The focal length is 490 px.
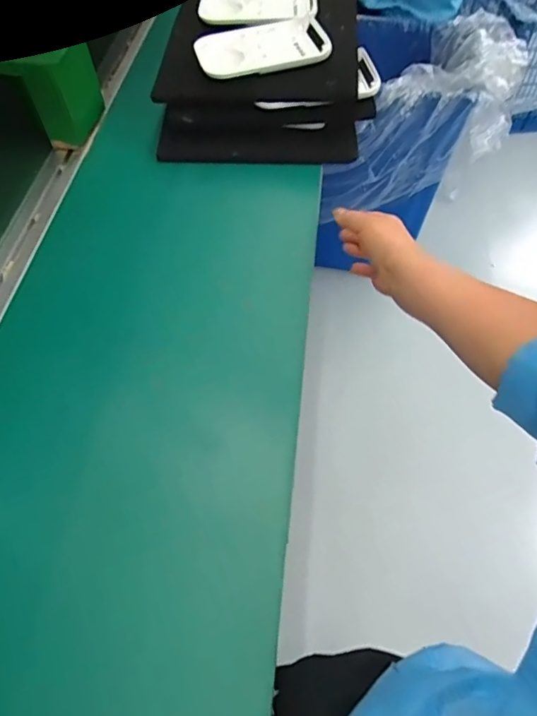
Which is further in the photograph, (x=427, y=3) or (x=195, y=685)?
(x=427, y=3)

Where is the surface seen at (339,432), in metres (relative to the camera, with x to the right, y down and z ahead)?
(0.151, 0.159, 1.036)

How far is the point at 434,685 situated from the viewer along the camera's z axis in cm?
36.3

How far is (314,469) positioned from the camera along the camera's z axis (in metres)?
1.041

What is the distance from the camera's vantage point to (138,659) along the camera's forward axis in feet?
1.389

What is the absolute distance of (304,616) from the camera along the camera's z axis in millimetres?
927

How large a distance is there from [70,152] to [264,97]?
254mm

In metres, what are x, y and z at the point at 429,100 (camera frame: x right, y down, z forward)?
(0.319, -0.508, 0.961)

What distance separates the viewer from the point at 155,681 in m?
0.421

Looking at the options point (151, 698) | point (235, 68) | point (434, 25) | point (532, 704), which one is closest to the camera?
point (532, 704)

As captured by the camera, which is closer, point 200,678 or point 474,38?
point 200,678

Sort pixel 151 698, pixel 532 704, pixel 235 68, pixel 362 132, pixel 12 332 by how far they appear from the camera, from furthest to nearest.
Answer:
1. pixel 362 132
2. pixel 235 68
3. pixel 12 332
4. pixel 151 698
5. pixel 532 704

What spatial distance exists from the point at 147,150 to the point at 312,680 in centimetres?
61.2

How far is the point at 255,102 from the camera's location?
0.586m

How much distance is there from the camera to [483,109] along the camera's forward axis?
3.173ft

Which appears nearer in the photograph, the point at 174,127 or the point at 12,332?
the point at 12,332

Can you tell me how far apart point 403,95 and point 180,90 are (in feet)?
1.839

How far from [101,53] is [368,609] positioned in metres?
1.063

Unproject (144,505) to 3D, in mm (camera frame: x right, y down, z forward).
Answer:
(-124, 147, 487)

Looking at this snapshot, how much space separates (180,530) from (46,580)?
129mm

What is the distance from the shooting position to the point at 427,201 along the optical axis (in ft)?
3.849

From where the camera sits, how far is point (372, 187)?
1078 millimetres

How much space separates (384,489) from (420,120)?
74.6cm
